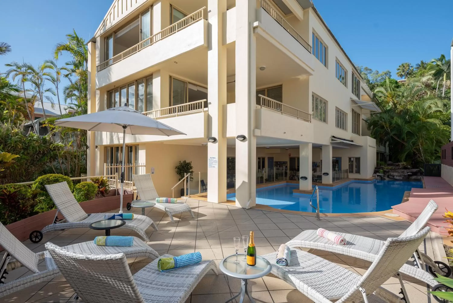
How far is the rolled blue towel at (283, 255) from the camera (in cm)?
301.8
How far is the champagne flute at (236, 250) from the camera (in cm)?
278.7
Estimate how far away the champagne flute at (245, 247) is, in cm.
280.3
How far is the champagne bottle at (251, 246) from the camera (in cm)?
266.2
